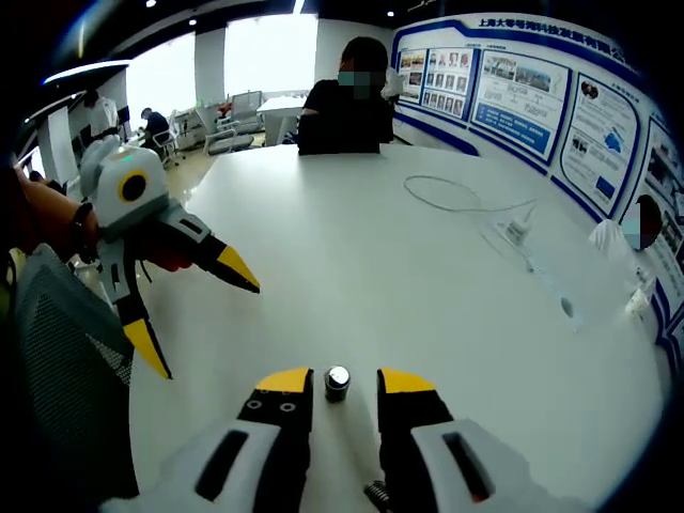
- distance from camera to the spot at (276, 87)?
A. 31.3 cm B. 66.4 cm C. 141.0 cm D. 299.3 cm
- D.
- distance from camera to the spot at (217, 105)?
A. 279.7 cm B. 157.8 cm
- A.
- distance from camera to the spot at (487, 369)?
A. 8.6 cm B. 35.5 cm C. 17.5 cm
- C.
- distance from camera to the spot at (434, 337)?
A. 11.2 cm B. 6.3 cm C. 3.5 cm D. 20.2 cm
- D.
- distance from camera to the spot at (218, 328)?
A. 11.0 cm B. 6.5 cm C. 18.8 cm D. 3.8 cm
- C.
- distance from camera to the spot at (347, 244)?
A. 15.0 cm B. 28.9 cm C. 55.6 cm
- B.
